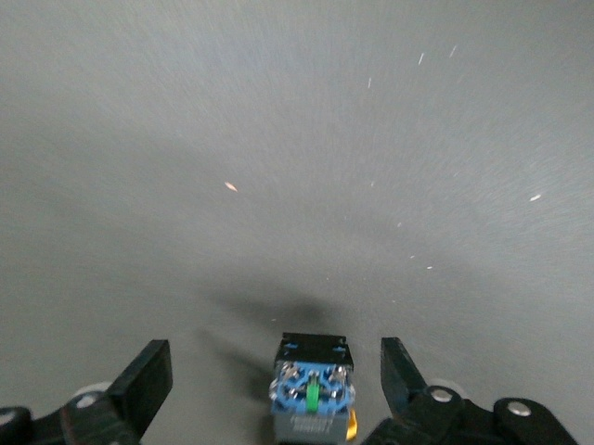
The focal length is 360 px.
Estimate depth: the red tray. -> I can't tell, because I don't see any red tray.
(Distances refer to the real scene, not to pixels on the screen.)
distance the spot at (x=572, y=130) and the spot at (x=286, y=426) -> 191 mm.
Give a pixel on the blue-bodied switch, and its distance along the optical axis in millimetres. -> (x=314, y=385), 158 mm
